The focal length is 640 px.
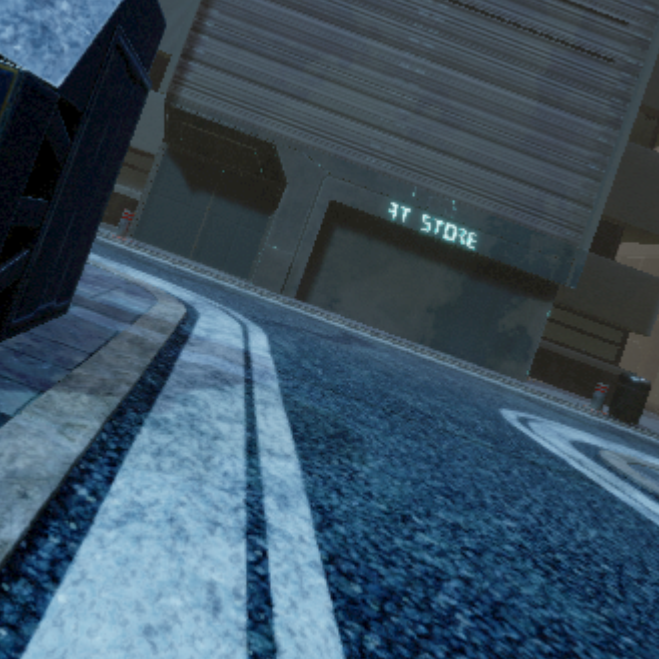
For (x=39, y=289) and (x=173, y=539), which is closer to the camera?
(x=173, y=539)

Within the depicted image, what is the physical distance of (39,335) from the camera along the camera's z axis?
3.36 m

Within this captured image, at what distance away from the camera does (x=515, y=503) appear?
3.92 m

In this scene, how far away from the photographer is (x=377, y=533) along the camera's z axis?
2.61 metres

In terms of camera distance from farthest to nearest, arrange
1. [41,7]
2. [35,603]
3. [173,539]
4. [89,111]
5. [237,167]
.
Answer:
[237,167] > [89,111] > [41,7] > [173,539] > [35,603]

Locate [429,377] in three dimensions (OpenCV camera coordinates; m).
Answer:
(1.25, 0.56, 8.72)

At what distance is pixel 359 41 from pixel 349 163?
2517mm

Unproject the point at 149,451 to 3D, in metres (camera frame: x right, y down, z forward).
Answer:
(-0.71, 0.46, 2.53)

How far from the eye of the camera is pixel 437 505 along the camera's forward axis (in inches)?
129

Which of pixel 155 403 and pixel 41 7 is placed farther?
pixel 155 403

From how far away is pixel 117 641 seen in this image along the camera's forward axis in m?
1.42

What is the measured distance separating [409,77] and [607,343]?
30.5ft

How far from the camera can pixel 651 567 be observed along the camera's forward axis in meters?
3.75

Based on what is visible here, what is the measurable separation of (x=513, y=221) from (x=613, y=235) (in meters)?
5.43

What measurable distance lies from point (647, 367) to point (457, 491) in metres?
42.6

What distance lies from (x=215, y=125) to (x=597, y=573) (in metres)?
11.2

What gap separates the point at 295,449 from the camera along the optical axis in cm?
323

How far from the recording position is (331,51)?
40.8 feet

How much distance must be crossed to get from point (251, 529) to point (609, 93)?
45.5ft

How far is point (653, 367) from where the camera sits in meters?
41.6

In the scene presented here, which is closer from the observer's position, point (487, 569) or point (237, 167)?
point (487, 569)

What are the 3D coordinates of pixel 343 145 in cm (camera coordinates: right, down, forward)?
(26, -379, 1275)

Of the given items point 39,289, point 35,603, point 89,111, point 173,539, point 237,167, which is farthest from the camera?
point 237,167
